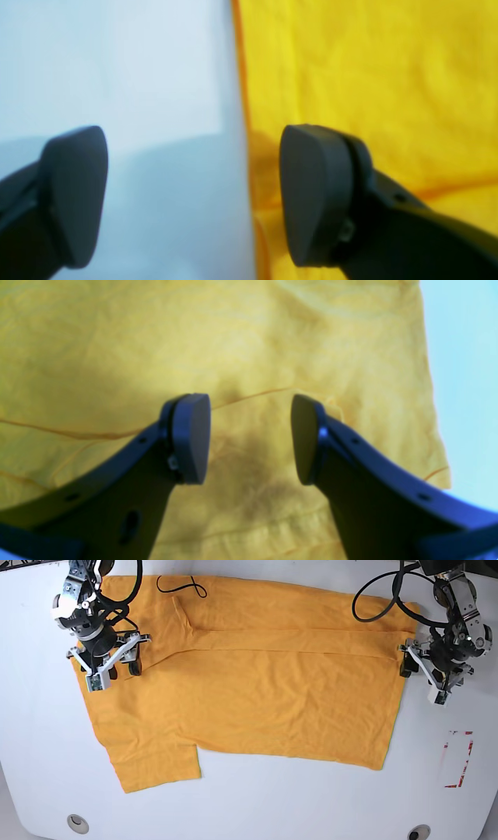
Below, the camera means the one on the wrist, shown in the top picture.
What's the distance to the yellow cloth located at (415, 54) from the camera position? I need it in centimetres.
13.9
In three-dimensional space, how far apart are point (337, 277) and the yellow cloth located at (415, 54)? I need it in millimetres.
92
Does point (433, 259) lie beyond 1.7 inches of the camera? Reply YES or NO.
YES
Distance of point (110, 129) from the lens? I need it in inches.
5.0
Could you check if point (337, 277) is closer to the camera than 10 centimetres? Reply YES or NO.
NO
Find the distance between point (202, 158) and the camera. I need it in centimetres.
12.8
